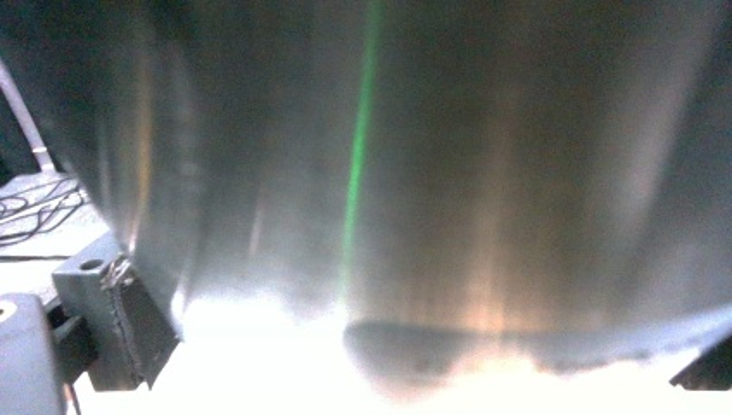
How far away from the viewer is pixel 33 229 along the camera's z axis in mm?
1409

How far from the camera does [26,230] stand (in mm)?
1404
